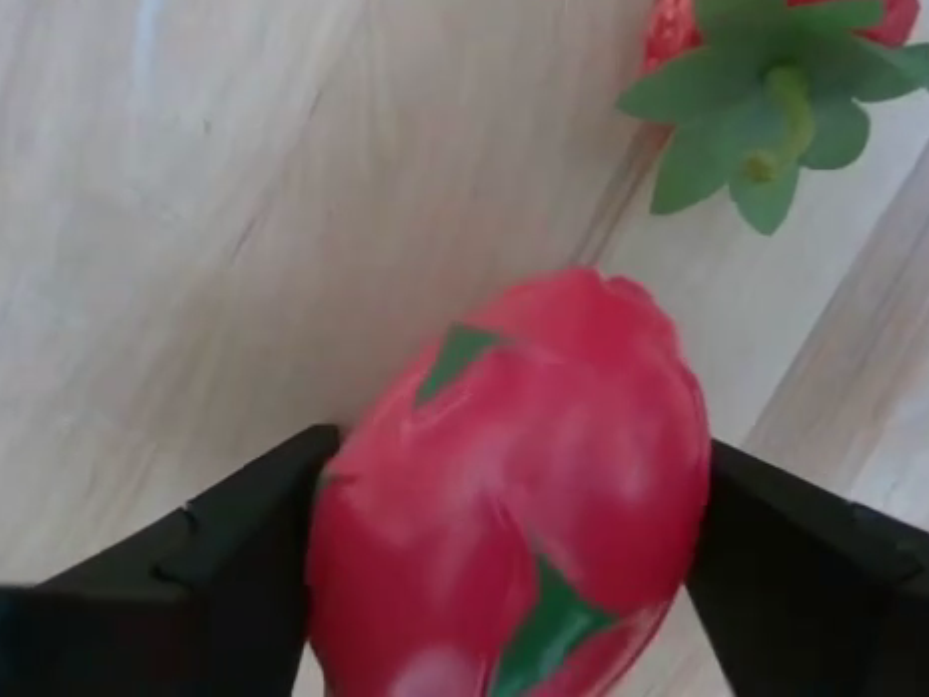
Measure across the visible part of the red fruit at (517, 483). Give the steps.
True size ≈ 4.9 cm
Opposite edges: (324, 483), (706, 483)
Apparent size = 706 − 324 = 382 px
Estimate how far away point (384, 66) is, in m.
0.097
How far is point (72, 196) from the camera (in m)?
0.095
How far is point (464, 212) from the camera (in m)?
0.103
